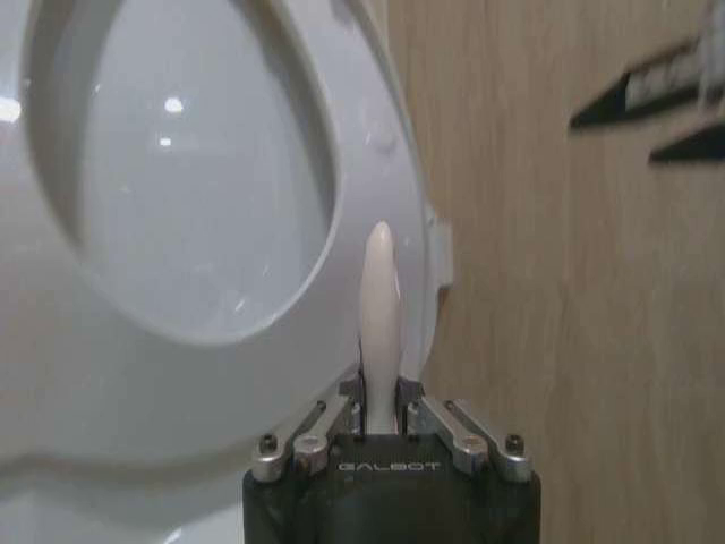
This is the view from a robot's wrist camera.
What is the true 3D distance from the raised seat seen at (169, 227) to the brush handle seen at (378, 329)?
around 19.7 cm
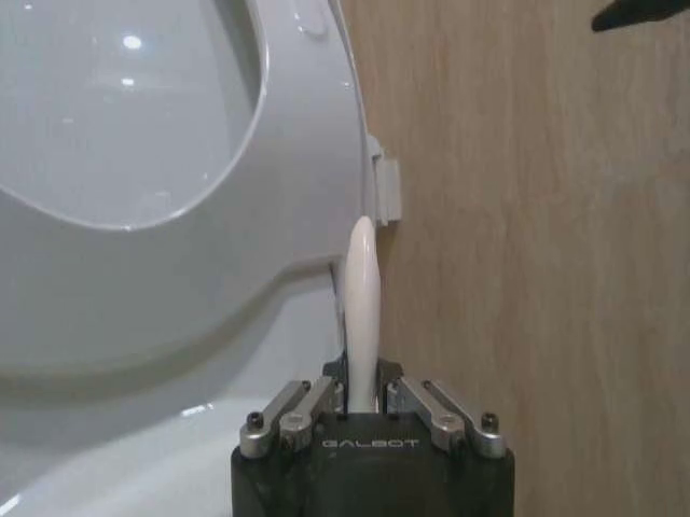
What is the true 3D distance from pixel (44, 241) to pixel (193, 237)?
around 7.5 cm
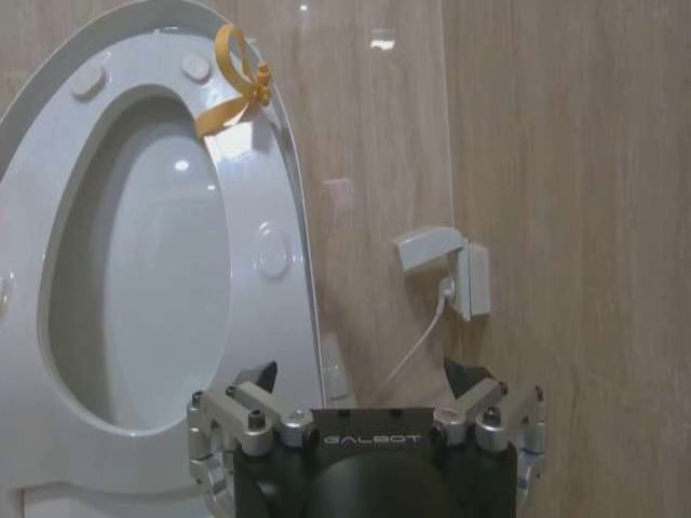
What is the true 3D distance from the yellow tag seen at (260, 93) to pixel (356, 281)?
around 38.5 cm
